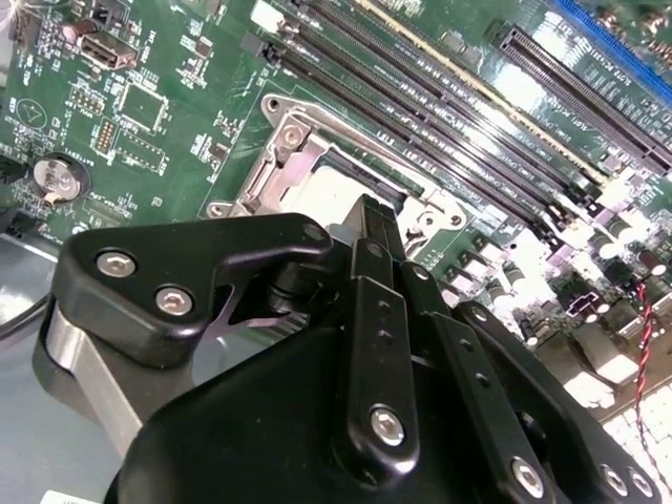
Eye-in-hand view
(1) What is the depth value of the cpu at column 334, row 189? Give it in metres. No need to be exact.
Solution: Roughly 0.17 m from the viewpoint.
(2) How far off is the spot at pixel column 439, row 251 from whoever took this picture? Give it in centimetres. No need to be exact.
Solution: About 20 cm from the camera.
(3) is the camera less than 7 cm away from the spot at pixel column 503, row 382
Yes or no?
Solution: no
